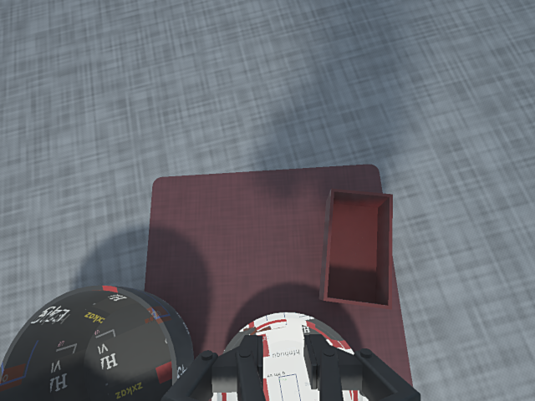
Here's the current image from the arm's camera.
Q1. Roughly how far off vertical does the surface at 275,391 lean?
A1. 90 deg.

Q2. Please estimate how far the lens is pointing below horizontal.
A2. 73 deg.

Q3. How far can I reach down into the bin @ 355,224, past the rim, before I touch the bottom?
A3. 3.5 cm.

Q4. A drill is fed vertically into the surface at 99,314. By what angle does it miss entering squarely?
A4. 70 deg.

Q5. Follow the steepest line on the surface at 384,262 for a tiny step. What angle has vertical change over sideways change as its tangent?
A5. 89 deg.

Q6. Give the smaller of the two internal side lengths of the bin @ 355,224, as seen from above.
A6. 4.5 cm.

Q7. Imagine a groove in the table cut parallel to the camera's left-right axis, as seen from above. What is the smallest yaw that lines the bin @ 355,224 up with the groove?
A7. 83 deg.

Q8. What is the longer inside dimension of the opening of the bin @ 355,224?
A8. 8.6 cm.

